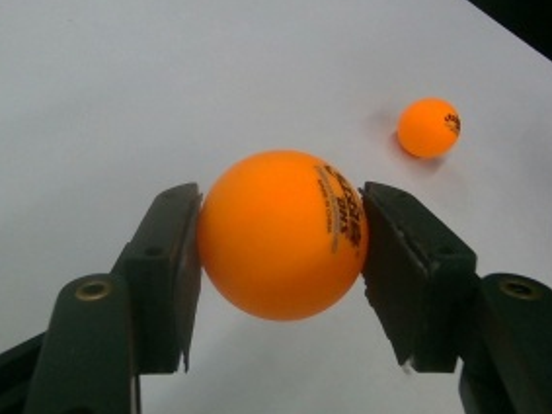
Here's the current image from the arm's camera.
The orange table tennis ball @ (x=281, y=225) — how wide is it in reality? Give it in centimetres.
3.3 cm.
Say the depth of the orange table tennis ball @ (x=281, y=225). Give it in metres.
0.075 m.
